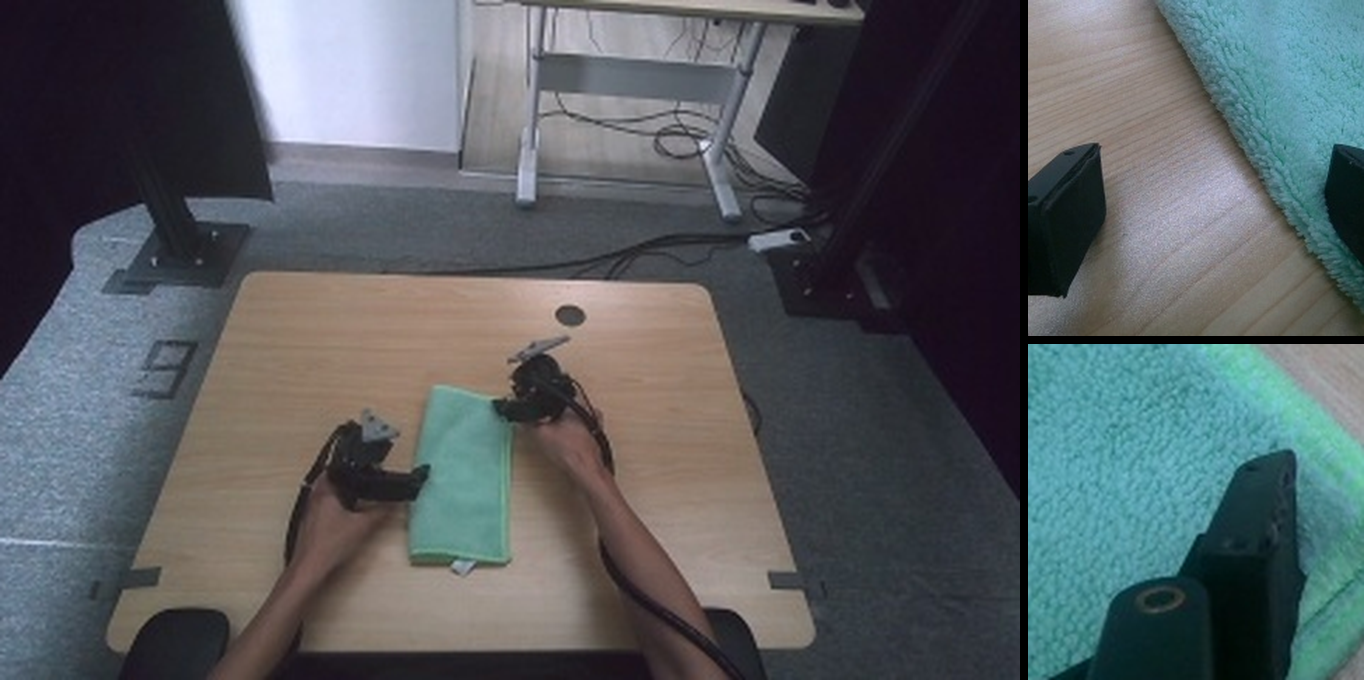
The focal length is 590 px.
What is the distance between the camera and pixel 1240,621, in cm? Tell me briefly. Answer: Around 7.0cm.
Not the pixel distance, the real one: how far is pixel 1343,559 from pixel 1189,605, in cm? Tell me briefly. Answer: About 3.2cm, straight-line.
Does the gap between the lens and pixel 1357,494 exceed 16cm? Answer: No.
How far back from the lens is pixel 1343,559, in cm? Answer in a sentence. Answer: It's about 9.0cm away.
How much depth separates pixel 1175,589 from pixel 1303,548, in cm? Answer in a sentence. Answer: I'd say 2.0cm.
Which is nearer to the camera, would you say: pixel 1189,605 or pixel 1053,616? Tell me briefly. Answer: Pixel 1189,605, by the look of it.
